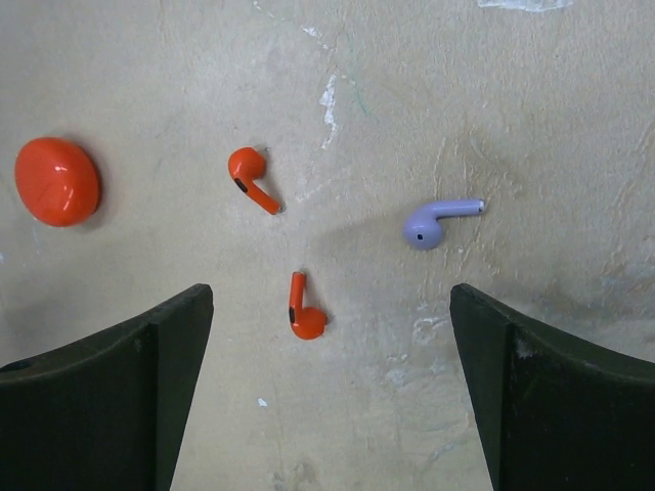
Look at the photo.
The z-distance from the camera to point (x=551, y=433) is 8.1 cm.
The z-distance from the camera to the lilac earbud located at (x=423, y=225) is 16.0 cm.
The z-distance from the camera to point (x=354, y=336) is 19.6 cm.
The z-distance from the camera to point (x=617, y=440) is 6.3 cm.
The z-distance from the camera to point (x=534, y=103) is 14.5 cm.
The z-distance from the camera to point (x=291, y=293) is 19.1 cm.
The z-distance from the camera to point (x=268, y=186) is 19.1 cm.
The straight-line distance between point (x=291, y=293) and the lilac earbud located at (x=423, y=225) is 7.1 cm.
